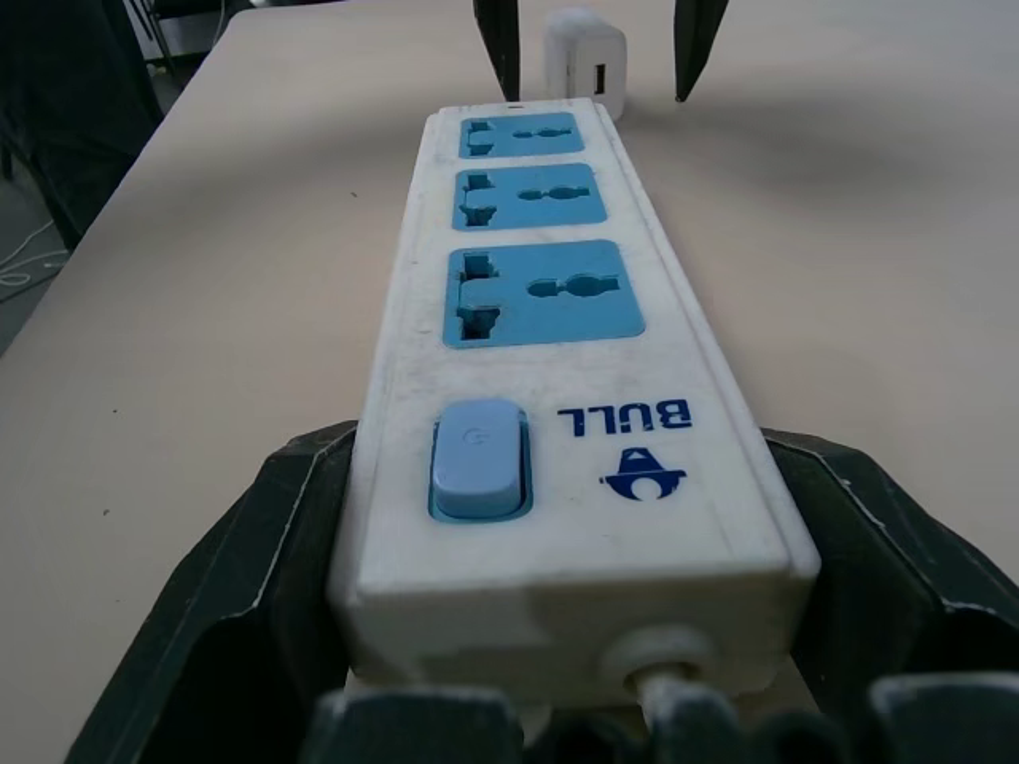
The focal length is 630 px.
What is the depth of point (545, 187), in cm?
14.1
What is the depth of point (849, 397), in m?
0.130
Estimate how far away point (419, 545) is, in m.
0.068
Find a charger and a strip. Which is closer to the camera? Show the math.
Charger: at (586, 58), depth ~ 23.3 cm
Strip: at (550, 335), depth ~ 9.7 cm
Compare the depths: 9.7 < 23.3
Closer: strip
